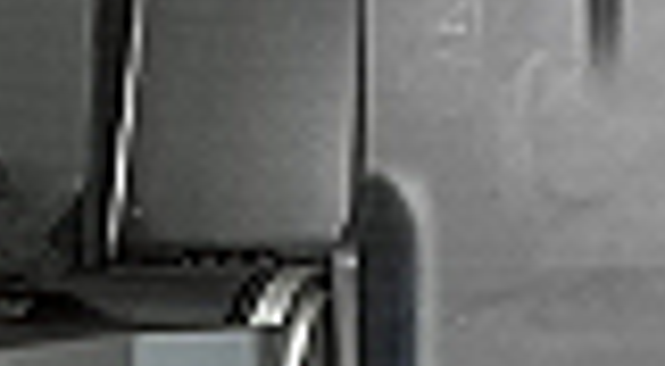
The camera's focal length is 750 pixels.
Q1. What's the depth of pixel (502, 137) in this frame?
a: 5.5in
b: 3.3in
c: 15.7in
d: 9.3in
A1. c

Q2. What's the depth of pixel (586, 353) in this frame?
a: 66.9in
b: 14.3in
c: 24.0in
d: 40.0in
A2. b

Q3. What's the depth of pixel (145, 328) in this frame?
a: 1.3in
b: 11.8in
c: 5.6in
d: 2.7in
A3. b

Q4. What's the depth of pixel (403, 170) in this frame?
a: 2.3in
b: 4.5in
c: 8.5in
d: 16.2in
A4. d

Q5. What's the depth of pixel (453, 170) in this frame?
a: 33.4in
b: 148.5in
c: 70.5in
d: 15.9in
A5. d

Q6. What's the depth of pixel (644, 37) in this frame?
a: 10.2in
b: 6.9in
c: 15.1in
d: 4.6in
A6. c

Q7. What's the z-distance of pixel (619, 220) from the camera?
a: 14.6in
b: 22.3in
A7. a

